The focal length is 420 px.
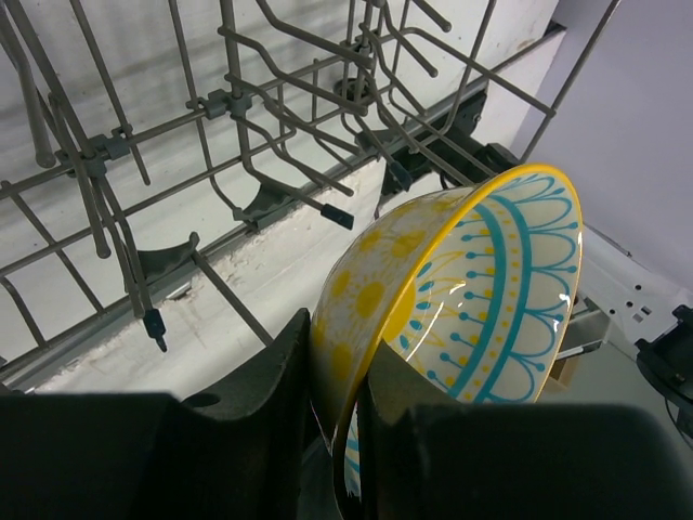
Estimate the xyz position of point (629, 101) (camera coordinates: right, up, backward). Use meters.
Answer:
(0.422, 0.247, -0.637)

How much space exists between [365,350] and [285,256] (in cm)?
40.3

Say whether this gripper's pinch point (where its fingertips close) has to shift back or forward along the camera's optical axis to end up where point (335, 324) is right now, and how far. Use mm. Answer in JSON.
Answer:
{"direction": "back", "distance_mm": 41}

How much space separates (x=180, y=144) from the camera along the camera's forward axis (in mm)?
280

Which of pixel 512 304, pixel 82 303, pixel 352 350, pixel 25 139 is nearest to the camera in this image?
pixel 352 350

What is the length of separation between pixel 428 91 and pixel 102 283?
37.9cm

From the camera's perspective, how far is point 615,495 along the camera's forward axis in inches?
1.17

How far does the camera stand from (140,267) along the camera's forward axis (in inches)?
9.36

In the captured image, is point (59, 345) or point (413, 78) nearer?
point (59, 345)

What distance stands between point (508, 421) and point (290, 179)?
0.385m

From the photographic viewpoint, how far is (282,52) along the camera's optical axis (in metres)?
0.284

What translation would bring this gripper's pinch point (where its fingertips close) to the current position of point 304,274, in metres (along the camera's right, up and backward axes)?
(-0.056, 0.010, -0.411)

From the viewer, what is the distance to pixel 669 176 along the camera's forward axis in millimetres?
657

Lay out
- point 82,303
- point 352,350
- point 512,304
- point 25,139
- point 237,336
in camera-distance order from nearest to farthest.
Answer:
1. point 352,350
2. point 512,304
3. point 25,139
4. point 82,303
5. point 237,336

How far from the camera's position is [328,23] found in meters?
0.295

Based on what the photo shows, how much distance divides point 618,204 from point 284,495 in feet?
2.772

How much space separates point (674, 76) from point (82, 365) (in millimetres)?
789

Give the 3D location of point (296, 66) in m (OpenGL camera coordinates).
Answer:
(-0.041, 0.141, -0.301)

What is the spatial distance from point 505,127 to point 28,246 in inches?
28.12

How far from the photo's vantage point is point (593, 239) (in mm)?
443

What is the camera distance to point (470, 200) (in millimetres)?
102

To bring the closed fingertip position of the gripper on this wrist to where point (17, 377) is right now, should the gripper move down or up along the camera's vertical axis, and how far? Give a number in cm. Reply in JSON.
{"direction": "down", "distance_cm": 6.2}

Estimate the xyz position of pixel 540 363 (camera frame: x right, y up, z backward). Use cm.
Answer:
(7.9, -4.2, -17.6)

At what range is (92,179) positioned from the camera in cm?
21.2

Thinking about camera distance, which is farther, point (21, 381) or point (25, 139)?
point (21, 381)

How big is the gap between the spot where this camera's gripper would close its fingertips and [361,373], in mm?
59
